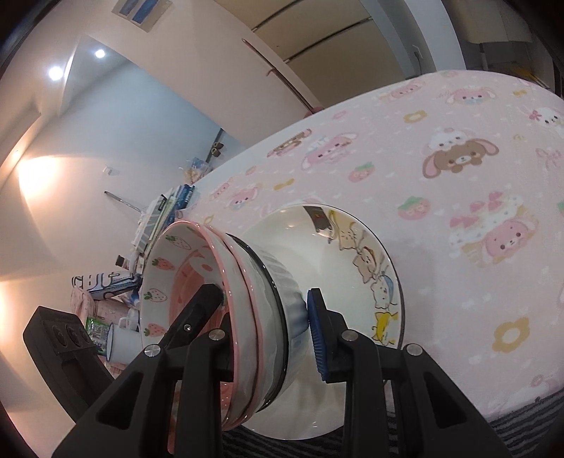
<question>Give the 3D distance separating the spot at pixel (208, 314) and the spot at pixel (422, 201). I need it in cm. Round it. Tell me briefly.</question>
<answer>Around 20 cm, point to point.</answer>
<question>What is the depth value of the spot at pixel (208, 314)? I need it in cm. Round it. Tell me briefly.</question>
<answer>Its depth is about 13 cm.</answer>
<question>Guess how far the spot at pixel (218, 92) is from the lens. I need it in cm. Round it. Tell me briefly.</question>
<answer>Somewhere near 140 cm.</answer>
